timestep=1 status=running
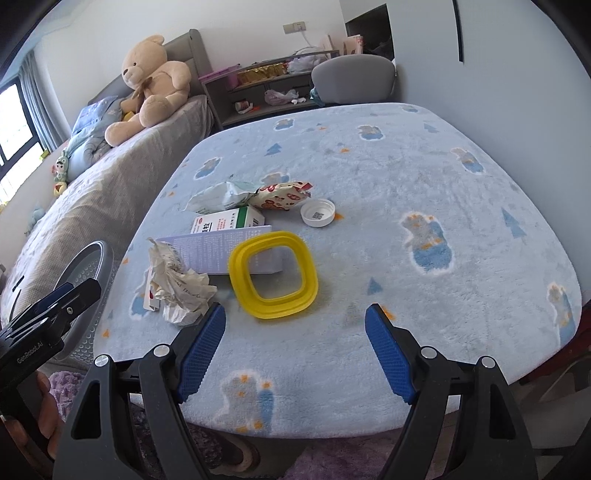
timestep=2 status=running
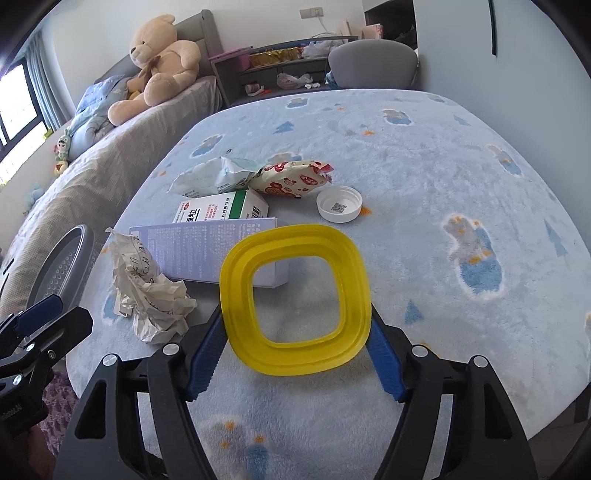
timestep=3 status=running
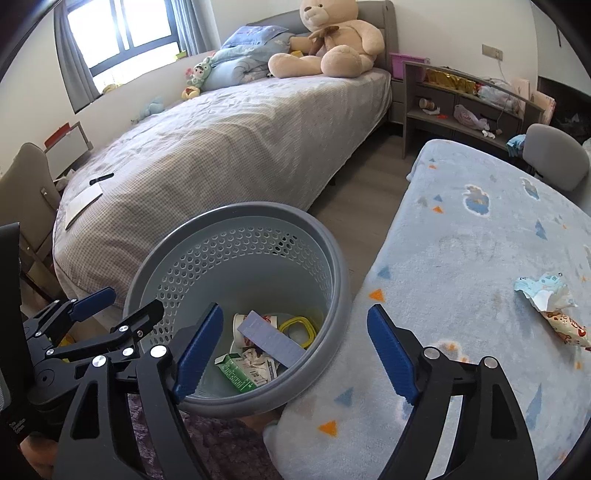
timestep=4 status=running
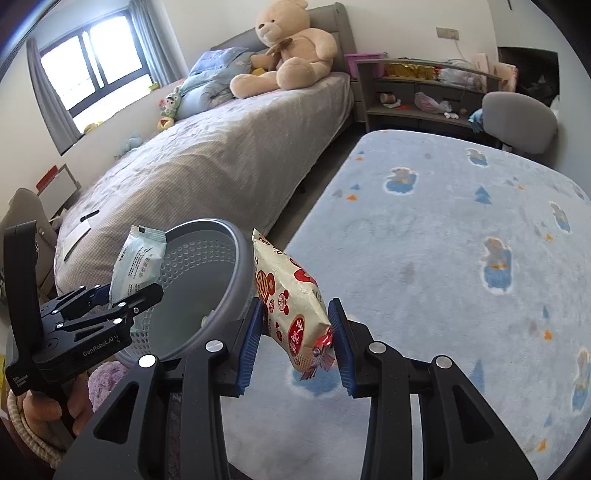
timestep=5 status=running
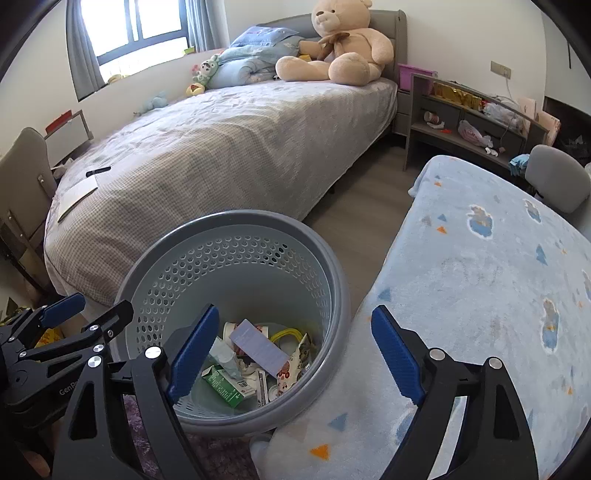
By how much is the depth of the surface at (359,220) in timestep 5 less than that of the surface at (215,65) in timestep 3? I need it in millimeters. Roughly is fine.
277 millimeters
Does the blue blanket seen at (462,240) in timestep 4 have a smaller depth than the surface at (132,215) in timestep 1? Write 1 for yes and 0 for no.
1
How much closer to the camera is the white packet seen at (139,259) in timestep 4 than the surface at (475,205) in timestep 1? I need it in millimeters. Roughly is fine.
61 millimeters
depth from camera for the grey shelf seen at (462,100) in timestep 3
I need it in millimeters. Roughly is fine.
889 millimeters
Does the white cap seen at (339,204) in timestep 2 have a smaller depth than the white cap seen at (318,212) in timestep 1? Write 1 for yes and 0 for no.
1
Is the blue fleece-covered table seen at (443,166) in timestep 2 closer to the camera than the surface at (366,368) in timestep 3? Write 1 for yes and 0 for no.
0
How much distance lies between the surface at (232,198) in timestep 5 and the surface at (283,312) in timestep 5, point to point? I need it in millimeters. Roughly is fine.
307 millimeters
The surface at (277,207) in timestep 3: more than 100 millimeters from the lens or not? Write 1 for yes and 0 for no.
1
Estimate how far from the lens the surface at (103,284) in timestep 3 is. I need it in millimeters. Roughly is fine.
336 millimeters
